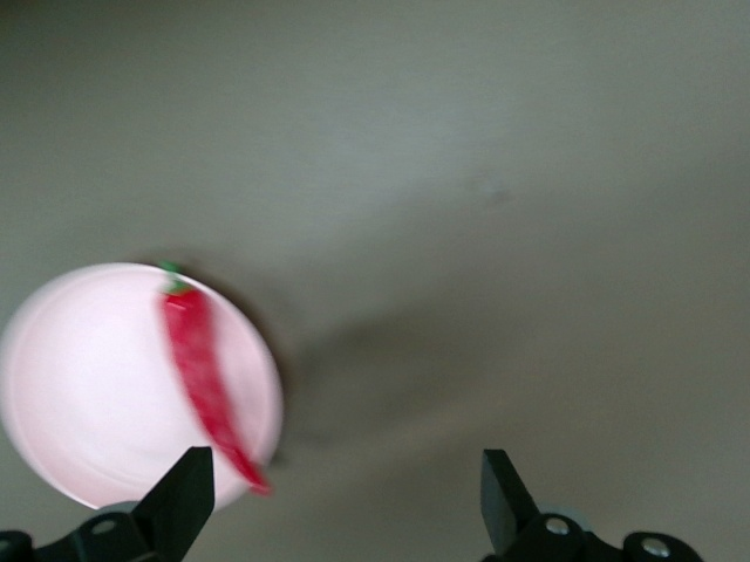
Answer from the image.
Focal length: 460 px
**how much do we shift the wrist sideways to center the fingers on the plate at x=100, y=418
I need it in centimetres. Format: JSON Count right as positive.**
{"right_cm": -20.9}

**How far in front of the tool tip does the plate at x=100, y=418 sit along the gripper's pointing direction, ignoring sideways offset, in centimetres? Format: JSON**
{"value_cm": 18.6}

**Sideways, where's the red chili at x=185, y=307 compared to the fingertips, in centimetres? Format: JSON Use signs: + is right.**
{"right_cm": -12.3}

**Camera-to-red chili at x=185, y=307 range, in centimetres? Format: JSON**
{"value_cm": 31.2}

